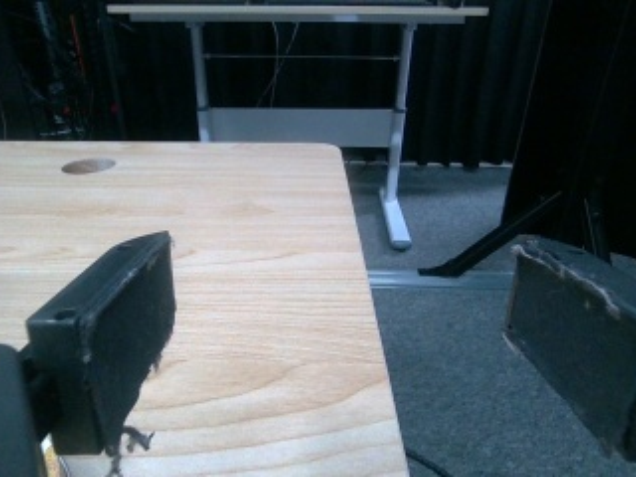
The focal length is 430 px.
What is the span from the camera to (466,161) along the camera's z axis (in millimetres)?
2245

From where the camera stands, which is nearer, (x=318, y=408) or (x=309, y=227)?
(x=318, y=408)

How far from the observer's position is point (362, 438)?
15.9 cm

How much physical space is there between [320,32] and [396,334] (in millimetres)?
1414

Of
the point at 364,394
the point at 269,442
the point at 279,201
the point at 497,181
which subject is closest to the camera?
the point at 269,442

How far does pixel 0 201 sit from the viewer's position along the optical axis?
1.097 feet

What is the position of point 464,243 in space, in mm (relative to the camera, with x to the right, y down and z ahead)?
(510, 18, 1538)

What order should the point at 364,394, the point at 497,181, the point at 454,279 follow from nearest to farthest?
the point at 364,394
the point at 454,279
the point at 497,181

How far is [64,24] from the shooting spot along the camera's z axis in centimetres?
171.6

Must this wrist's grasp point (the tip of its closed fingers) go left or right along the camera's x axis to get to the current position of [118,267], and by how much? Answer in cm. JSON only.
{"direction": "left", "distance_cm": 4.0}

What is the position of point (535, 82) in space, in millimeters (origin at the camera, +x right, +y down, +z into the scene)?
(569, -409, 1153)

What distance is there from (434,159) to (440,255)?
92.0cm

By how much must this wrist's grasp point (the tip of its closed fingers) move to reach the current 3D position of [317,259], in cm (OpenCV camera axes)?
(-0.4, 0.7, 15.6)

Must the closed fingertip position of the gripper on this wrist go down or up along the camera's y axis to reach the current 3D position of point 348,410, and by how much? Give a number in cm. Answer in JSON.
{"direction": "down", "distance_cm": 6.1}

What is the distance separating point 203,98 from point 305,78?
1.985ft

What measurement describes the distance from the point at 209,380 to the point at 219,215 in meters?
0.163

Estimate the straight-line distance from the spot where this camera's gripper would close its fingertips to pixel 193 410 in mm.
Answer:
96

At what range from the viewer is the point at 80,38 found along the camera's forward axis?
174.7cm

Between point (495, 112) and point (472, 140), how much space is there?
0.166 m

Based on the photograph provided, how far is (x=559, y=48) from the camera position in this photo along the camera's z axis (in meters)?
1.083

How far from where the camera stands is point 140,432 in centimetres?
15.5

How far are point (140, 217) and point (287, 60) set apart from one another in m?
1.796

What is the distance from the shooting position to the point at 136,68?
1.878 m

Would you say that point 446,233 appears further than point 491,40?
No

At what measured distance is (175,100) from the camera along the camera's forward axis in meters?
1.954

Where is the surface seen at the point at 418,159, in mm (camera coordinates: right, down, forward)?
(509, -400, 2229)

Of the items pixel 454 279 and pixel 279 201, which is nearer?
pixel 279 201
